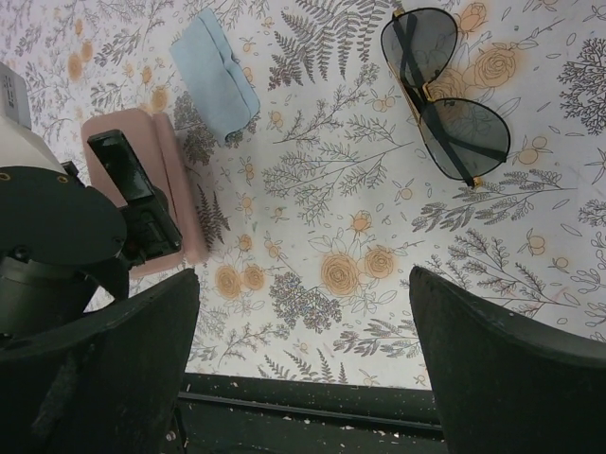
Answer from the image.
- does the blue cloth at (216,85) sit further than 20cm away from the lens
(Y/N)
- Y
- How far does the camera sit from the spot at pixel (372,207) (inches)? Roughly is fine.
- 13in
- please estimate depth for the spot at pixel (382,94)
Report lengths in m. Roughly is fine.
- 0.30m
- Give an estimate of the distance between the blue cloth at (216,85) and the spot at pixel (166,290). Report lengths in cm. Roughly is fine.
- 34cm
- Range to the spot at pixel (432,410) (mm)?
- 318mm
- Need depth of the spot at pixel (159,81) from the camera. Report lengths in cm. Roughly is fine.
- 45cm
